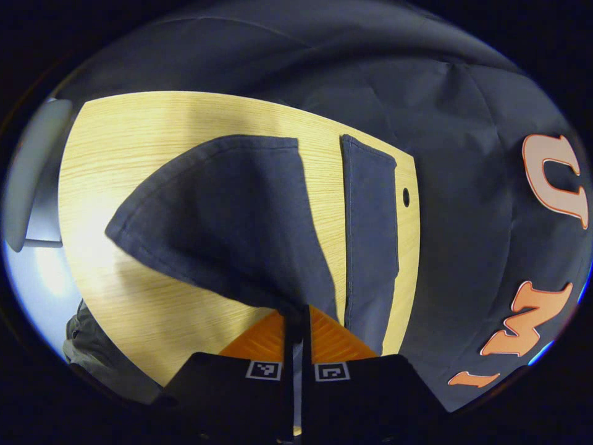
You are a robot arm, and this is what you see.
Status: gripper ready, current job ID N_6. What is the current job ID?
The current job ID is N_6.

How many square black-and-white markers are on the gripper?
Two.

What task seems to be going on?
Handling or folding dark cloth.

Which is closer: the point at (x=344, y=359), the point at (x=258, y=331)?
The point at (x=344, y=359)

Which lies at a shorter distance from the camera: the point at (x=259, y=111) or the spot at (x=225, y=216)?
The spot at (x=225, y=216)

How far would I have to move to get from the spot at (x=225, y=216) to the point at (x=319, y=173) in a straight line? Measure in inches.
About 6.3 in

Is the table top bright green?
No, it's light wood.

